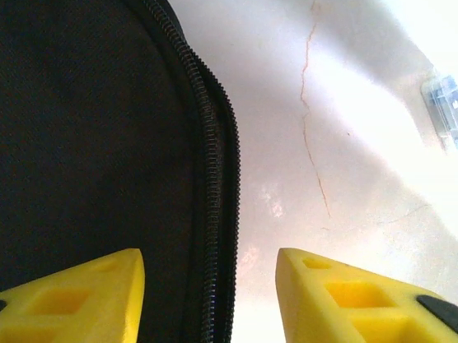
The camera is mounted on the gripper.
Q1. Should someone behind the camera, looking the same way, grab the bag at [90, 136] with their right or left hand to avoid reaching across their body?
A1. left

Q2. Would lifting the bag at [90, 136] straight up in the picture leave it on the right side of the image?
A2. no

